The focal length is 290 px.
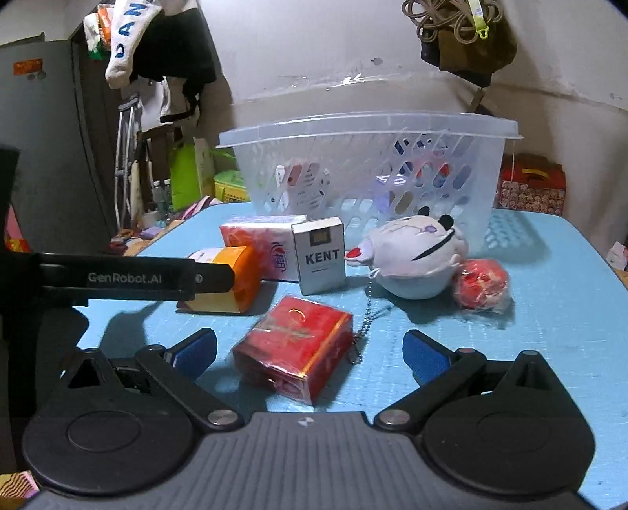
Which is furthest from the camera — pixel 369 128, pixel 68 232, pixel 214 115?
pixel 68 232

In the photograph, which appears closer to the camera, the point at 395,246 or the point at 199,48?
the point at 395,246

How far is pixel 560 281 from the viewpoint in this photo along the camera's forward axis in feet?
0.633

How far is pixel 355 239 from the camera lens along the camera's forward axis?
0.273m

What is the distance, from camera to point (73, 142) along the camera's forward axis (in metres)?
1.583

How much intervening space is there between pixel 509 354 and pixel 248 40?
1267 mm

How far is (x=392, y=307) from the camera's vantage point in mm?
203

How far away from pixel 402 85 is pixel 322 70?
0.293 metres

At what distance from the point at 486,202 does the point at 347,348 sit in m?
0.173

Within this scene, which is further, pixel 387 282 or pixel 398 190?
pixel 398 190

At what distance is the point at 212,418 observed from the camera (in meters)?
0.055

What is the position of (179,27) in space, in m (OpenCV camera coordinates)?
(-0.522, -0.935, 0.793)

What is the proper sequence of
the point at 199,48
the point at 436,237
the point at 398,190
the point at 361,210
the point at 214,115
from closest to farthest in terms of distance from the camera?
the point at 436,237, the point at 398,190, the point at 361,210, the point at 199,48, the point at 214,115

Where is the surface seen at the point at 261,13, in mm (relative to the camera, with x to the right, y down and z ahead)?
(-195, -973, 825)

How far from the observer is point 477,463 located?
1.43 inches

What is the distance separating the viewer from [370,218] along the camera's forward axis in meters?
0.255

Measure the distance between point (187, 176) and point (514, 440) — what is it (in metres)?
1.221

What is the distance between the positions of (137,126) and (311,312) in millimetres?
1706

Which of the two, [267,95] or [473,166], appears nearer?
[473,166]

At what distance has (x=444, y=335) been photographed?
0.561 ft

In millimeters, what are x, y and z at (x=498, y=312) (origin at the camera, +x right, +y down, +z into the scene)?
(124, 33, 162)

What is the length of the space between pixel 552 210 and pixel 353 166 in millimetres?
952

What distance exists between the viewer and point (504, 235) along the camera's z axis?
0.899 ft
